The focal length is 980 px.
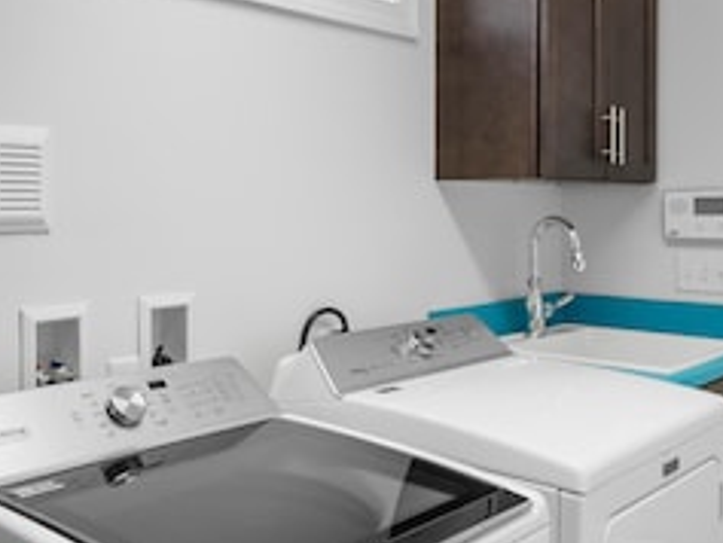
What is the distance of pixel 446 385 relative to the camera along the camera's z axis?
6.61 feet

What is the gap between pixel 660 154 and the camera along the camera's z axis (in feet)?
10.3

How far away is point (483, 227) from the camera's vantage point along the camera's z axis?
9.48 feet

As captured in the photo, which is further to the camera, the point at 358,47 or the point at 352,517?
the point at 358,47

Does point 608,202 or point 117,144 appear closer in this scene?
point 117,144

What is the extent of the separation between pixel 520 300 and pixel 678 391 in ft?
3.39

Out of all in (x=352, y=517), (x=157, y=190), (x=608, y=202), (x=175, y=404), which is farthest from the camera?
(x=608, y=202)

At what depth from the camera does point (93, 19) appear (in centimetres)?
174

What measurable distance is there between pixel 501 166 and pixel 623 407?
862mm

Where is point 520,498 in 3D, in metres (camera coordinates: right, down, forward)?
(0.23, 0.34, 1.51)

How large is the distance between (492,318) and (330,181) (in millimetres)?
803

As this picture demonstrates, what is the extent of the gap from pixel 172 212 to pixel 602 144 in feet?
4.54

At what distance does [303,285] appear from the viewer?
2.25 metres

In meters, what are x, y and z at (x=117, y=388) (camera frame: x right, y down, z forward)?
(-0.39, 0.19, 1.52)

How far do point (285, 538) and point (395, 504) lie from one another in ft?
0.71

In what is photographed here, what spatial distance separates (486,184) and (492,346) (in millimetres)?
678

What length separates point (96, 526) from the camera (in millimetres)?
1170

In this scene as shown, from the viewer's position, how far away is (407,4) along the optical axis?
254 cm

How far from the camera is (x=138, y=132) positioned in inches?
72.4

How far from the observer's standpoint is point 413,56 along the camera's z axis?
2.60 m

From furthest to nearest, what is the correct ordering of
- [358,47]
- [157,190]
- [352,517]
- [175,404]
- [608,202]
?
1. [608,202]
2. [358,47]
3. [157,190]
4. [175,404]
5. [352,517]

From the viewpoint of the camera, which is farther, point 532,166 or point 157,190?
point 532,166

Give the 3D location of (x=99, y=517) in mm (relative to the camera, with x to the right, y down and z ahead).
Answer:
(-331, 307, 1204)
